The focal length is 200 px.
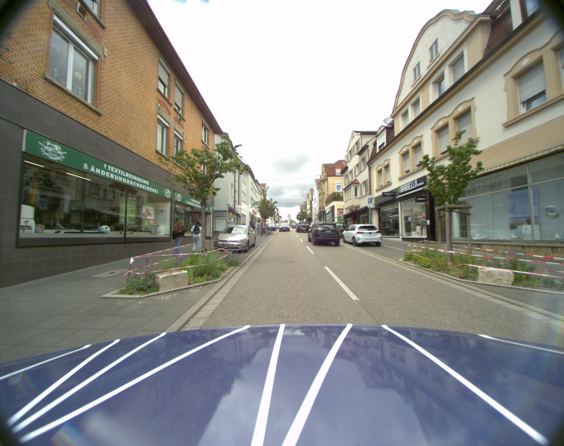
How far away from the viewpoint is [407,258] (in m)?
7.93

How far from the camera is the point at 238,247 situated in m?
9.97

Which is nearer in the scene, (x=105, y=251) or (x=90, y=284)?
(x=90, y=284)

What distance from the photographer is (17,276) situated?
475 cm

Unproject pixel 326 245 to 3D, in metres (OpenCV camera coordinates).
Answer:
(3.13, 1.48, 14.17)

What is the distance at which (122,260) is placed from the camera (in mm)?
7756

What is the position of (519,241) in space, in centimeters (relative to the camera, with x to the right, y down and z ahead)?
(986, 68, 825)

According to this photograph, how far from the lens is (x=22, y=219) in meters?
5.15

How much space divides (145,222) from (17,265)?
518 centimetres

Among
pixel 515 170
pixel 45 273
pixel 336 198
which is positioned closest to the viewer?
pixel 45 273

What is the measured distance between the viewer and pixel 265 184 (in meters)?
64.4

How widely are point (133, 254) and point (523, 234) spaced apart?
52.4 ft

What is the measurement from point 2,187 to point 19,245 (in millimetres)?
1365

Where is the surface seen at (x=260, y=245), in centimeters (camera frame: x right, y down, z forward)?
(-167, 152, 1473)

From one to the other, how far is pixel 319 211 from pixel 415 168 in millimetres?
41414

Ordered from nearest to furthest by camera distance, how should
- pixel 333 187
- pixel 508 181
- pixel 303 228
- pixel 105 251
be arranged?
1. pixel 105 251
2. pixel 508 181
3. pixel 303 228
4. pixel 333 187

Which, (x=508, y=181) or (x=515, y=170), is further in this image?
(x=508, y=181)

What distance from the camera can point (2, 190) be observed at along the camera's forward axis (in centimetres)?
449

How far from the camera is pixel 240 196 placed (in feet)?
98.3

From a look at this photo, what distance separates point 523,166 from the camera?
7667 millimetres

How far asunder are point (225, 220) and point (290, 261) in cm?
1421

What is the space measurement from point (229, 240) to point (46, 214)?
20.5 feet

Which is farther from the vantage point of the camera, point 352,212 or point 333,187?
point 333,187
